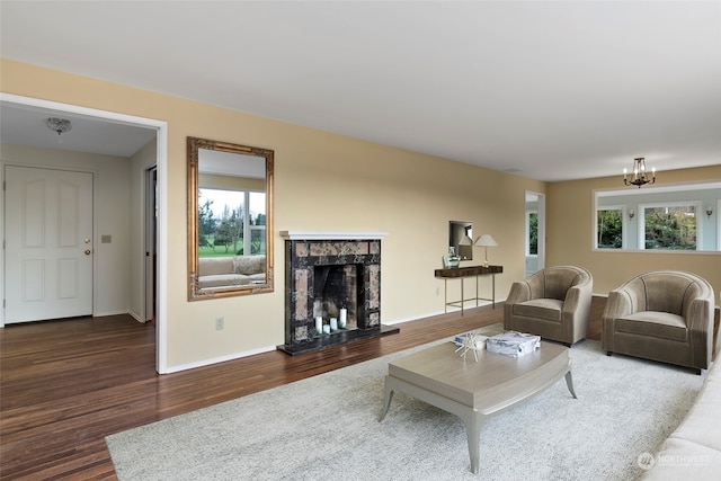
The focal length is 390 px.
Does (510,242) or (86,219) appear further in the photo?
(510,242)

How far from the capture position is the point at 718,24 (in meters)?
2.21

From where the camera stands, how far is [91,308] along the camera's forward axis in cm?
573

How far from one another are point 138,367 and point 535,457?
3333 millimetres

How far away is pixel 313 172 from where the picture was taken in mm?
4457

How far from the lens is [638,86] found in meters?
3.14

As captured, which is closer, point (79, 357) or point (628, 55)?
point (628, 55)

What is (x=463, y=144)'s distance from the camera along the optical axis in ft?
17.0

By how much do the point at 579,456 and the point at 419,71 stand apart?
2666 millimetres

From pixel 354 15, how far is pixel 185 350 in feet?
10.1

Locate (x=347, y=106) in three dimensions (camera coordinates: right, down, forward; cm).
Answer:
(-12, -127, 367)

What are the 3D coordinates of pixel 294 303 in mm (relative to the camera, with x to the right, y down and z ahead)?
(-705, 675, 4129)

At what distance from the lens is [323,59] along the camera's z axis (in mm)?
2682

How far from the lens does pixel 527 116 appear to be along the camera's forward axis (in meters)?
3.95

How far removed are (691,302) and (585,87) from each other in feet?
6.93

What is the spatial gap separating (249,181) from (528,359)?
2.99 meters

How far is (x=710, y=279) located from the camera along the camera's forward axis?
21.5 ft

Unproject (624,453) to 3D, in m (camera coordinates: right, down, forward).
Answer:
(1.45, 1.17, 2.12)

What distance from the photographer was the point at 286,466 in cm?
201

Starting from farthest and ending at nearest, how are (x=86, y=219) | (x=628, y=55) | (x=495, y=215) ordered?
(x=495, y=215)
(x=86, y=219)
(x=628, y=55)

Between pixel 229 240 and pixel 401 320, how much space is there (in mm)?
2706

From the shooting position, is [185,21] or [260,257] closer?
[185,21]

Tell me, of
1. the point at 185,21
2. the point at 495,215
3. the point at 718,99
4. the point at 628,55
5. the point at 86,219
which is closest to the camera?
the point at 185,21
